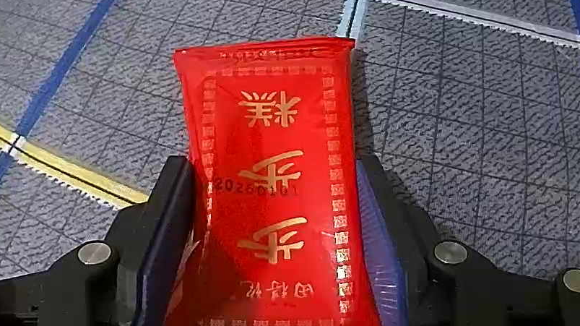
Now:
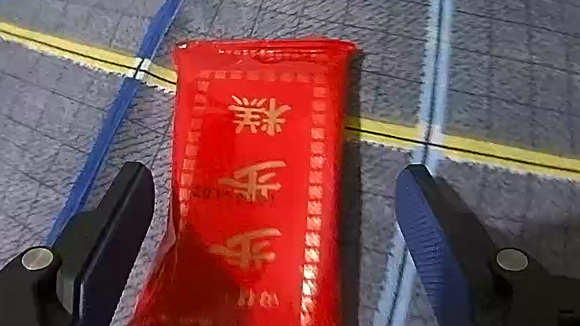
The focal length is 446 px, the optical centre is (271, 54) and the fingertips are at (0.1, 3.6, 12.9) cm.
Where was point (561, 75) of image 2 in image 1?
[470, 178]
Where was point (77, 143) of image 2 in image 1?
out of view
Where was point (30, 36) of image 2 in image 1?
out of view
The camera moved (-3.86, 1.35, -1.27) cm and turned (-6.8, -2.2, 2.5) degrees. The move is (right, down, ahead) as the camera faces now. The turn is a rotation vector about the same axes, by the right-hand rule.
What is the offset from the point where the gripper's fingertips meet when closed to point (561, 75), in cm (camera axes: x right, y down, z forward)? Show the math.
In image 1: (470, 178)
Lens distortion: too large to triangulate
Depth ≈ 13.8 cm
Right of the camera ≈ 10.6 cm
Down from the camera ≈ 0.8 cm
Offset = (right, down, depth) − fingertips = (10.6, 0.8, 13.8) − (0.1, 3.6, 12.9) = (10.5, -2.8, 0.9) cm
Between the fingers? no
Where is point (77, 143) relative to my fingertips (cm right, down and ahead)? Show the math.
In image 1: out of view, so can't triangulate
Depth ≈ 14.7 cm
Right of the camera ≈ -6.9 cm
Down from the camera ≈ 3.2 cm
Offset = (right, down, depth) − fingertips = (-6.9, 3.2, 14.7) − (0.1, 3.6, 12.9) = (-7.0, -0.4, 1.8) cm
Between the fingers? no
